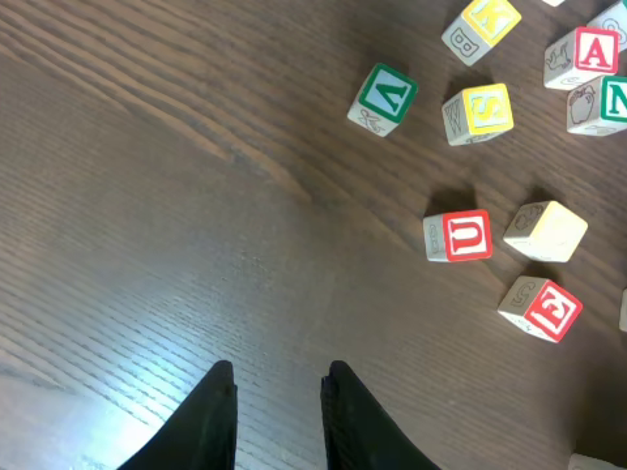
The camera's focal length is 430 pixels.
Looking through the camera, pixel (x=512, y=406) is about 30.5cm away.
The estimated distance from pixel (x=15, y=135) to pixel (x=512, y=406) is 38.6cm.
Seen from the camera, pixel (x=387, y=156) lies at a depth of 29.9cm.
The real-world distance between pixel (x=566, y=383) and pixel (x=469, y=272) is approximately 10.4cm.
